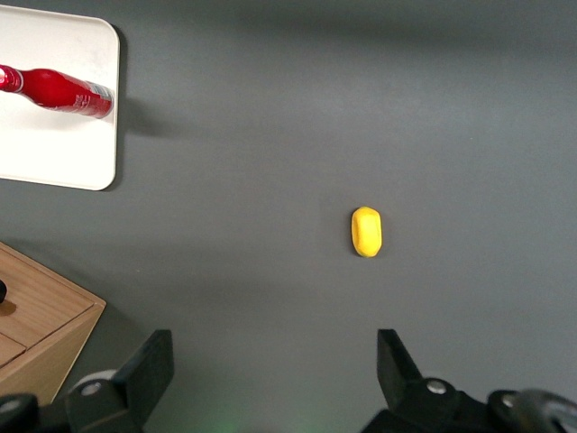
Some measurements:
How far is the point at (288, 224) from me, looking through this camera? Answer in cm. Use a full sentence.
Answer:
Looking through the camera, the point at (288, 224) is about 58.9cm away.
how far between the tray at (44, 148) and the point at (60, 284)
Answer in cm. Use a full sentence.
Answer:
The distance from the tray at (44, 148) to the point at (60, 284) is 23.1cm.
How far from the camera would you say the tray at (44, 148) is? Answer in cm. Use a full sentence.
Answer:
The distance from the camera to the tray at (44, 148) is 57.2cm.
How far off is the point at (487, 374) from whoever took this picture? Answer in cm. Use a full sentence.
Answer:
Looking through the camera, the point at (487, 374) is about 63.5cm away.
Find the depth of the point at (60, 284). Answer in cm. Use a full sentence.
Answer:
From the lens, the point at (60, 284) is about 59.0cm away.
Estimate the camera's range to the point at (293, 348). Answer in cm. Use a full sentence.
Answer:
Relative to the camera, the point at (293, 348) sits at a depth of 63.1cm.
